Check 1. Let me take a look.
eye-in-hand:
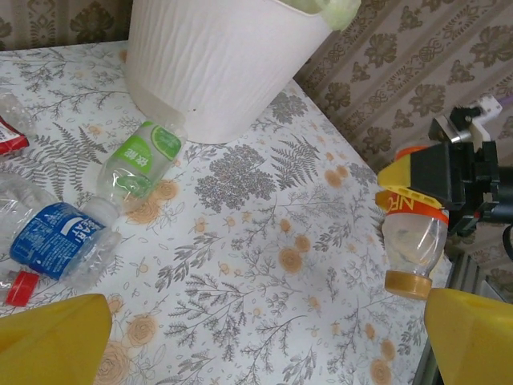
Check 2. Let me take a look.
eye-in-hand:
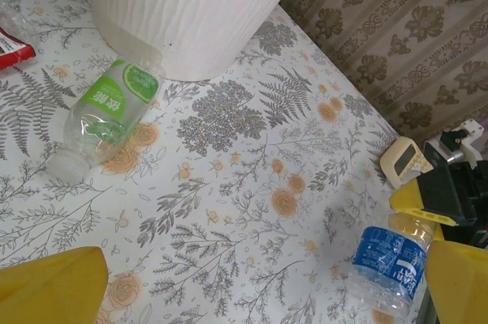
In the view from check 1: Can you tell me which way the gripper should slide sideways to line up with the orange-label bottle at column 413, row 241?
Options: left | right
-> right
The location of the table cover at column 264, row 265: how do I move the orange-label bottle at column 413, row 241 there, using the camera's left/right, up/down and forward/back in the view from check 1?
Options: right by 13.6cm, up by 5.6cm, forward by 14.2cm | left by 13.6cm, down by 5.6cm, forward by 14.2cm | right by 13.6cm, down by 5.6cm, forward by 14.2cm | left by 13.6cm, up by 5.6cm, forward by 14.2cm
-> left by 13.6cm, down by 5.6cm, forward by 14.2cm
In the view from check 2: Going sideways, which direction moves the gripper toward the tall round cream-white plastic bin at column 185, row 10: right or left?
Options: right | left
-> left
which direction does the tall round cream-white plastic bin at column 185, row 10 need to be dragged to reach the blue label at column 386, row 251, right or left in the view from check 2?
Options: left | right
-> right
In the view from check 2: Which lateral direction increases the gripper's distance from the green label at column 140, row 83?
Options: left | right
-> right
